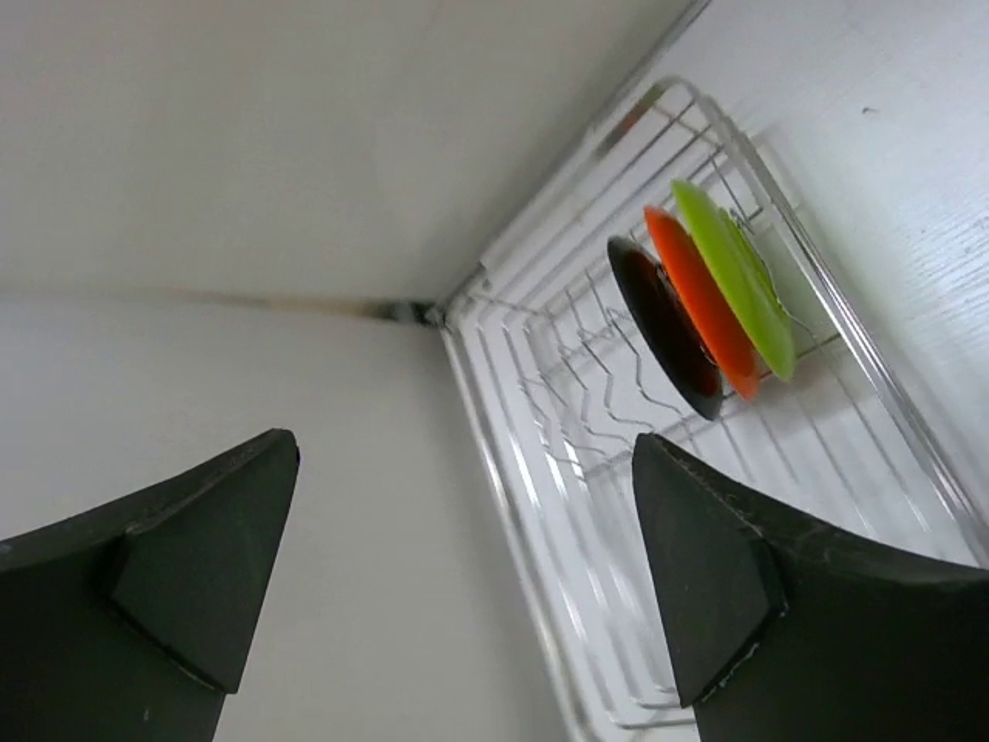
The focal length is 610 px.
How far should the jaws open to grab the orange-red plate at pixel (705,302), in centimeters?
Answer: 2.2 cm
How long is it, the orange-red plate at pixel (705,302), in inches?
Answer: 5.3 in
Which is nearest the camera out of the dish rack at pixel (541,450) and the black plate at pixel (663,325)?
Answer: the black plate
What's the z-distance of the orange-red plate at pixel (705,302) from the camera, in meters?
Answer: 0.346 m
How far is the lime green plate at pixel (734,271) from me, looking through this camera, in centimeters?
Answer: 33.8 cm
